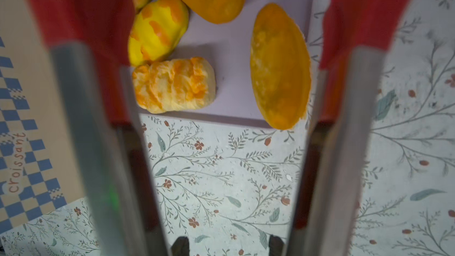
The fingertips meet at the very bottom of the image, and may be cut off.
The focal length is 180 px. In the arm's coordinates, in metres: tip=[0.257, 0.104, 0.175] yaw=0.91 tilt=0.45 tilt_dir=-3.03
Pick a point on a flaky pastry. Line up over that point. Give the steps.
Flaky pastry: at (173, 83)
Where the gripper would land: (266, 164)
Gap right in the image ≈ -0.103 m
Gap up in the image ≈ 0.098 m
Image right, in the arm's axes = (cos(yaw), sin(yaw)) = (cos(0.91), sin(0.91)) = (0.614, 0.790)
Image up, in the arm's axes = (-sin(yaw), cos(yaw)) = (-0.790, 0.614)
Move = gap right × image right + gap up × image up = -0.103 × (0.614, 0.790) + 0.098 × (-0.790, 0.614) = (-0.141, -0.021) m
New position = tip + move = (0.257, 0.104) + (-0.141, -0.021) = (0.116, 0.083) m
Distance to move = √((-0.141)² + (-0.021)²) = 0.143 m
Lined up before moving (within 0.02 m)? 0.143 ≥ 0.02, so no
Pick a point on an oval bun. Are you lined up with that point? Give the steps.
Oval bun: at (280, 69)
Where the gripper would land: (266, 164)
Gap right in the image ≈ 0.018 m
Gap up in the image ≈ 0.102 m
Image right, in the arm's axes = (cos(yaw), sin(yaw)) = (cos(0.91), sin(0.91)) = (0.614, 0.790)
Image up, in the arm's axes = (-sin(yaw), cos(yaw)) = (-0.790, 0.614)
Move = gap right × image right + gap up × image up = 0.018 × (0.614, 0.790) + 0.102 × (-0.790, 0.614) = (-0.070, 0.077) m
New position = tip + move = (0.257, 0.104) + (-0.070, 0.077) = (0.187, 0.181) m
Distance to move = √((-0.070)² + 0.077²) = 0.104 m
Lined up (within 0.02 m)? 0.104 ≥ 0.02, so no
